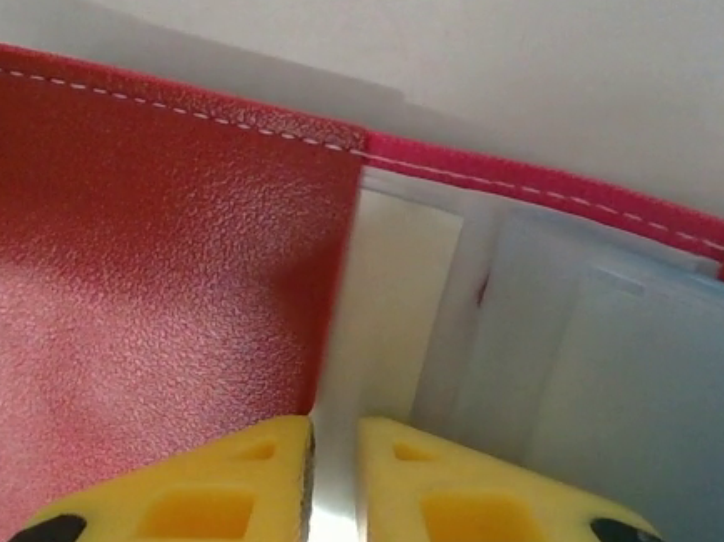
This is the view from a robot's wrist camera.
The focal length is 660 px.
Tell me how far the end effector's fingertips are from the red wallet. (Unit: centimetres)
4 cm
